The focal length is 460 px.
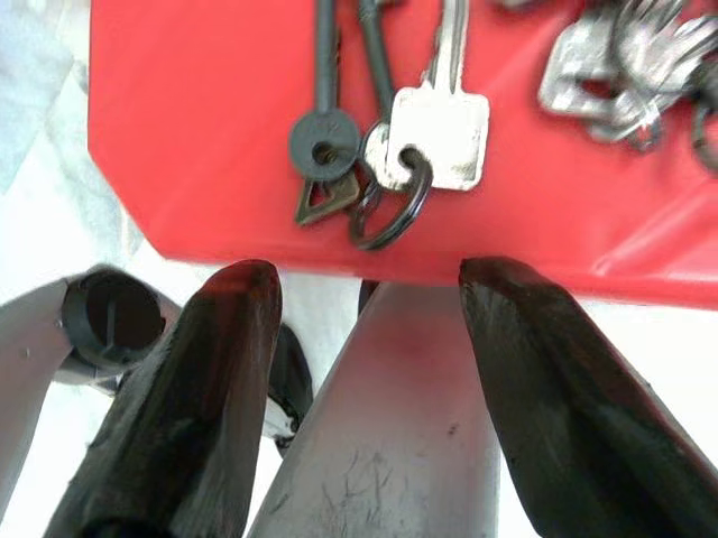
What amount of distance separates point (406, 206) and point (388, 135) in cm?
1.7

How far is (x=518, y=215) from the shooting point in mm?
106

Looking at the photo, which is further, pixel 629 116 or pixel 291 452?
pixel 291 452

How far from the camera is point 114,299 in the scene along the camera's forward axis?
0.377 m

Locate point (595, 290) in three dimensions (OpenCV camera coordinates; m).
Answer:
(0.054, 0.006, 0.103)

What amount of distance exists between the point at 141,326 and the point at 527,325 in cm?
38.9

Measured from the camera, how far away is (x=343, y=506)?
11.2 cm

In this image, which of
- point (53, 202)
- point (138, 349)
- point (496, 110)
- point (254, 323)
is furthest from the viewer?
point (53, 202)

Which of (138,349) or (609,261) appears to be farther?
(138,349)

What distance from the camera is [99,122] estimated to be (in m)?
0.143

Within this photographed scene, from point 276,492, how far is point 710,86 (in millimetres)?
135

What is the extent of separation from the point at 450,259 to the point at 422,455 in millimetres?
53

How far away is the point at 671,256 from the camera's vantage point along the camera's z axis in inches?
3.81

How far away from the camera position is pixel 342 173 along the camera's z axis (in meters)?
0.108

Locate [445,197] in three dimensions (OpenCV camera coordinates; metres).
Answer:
(0.021, -0.016, 0.107)

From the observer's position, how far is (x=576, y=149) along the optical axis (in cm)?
9.8

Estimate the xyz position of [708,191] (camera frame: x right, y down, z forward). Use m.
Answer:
(0.069, -0.015, 0.089)

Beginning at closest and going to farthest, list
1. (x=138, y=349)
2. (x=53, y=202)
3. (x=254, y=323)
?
1. (x=254, y=323)
2. (x=138, y=349)
3. (x=53, y=202)

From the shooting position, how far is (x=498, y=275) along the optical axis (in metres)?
0.084

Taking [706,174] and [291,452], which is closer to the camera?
[706,174]

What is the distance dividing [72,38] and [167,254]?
2.780 ft

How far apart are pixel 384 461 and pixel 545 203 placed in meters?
0.077

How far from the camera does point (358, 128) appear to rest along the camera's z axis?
0.362 feet
